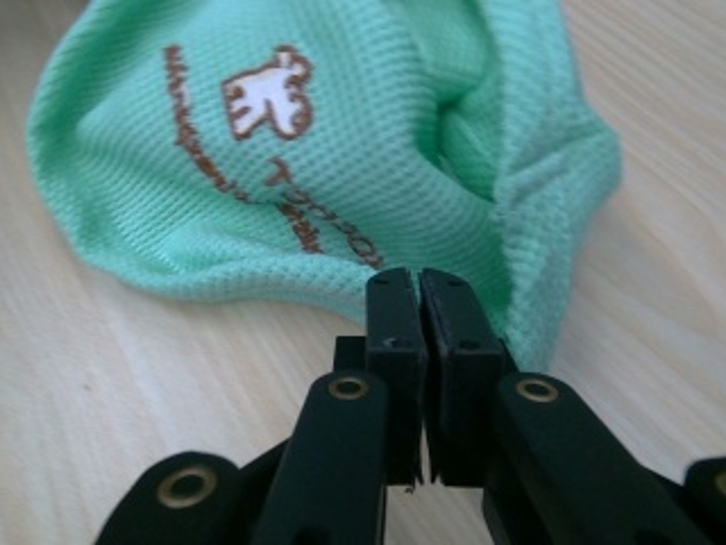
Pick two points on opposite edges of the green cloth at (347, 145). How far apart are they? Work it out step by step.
Physical size ≈ 13.3 cm
Endpoints: (41, 83), (601, 198)
Apparent size = √((601 - 41)² + (198 - 83)²) = 572 px
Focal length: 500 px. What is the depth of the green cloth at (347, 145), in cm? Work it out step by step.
Distance from the camera = focal length · physical size / apparent size = 500 · 13.3 / 572 = 11.6 cm
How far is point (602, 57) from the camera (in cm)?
17.5
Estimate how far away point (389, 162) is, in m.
0.107
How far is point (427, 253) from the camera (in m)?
0.107
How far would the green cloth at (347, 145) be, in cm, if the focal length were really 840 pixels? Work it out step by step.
Distance from the camera = focal length · physical size / apparent size = 840 · 13.3 / 572 = 19.5 cm
